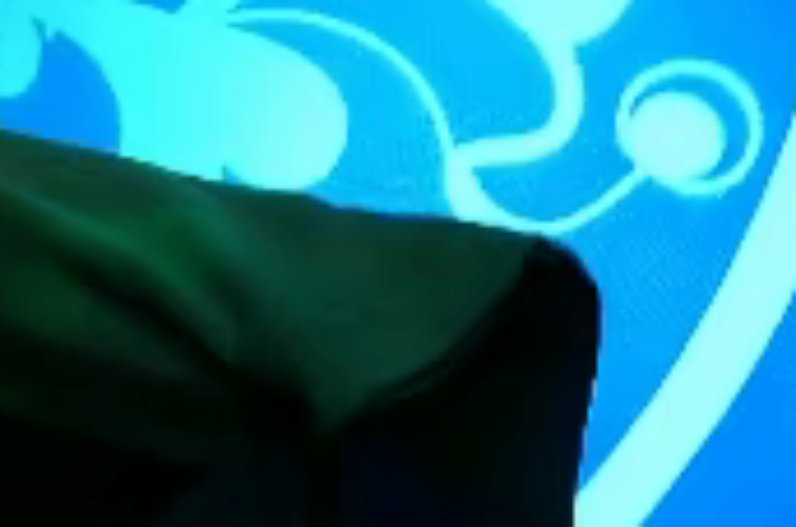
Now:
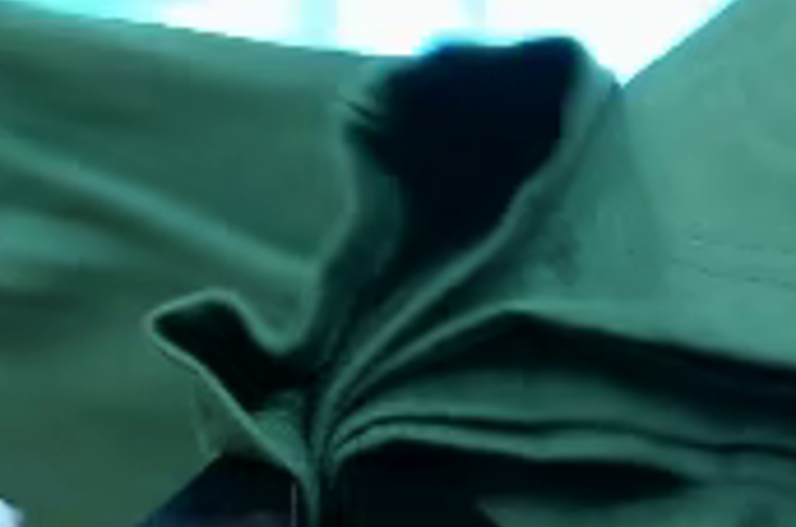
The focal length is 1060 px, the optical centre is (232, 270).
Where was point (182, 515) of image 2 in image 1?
on the gripper
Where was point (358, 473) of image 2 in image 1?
on the gripper
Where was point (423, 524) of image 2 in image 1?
on the gripper
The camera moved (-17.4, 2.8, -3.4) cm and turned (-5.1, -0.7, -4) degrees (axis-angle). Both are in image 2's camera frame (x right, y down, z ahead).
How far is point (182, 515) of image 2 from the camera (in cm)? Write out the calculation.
Same point in image 1: it moves with the camera, so can't triangulate
Estimated depth: about 12.1 cm
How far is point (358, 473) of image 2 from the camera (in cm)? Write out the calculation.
Same point in image 1: it moves with the camera, so can't triangulate
Estimated depth: about 13.4 cm
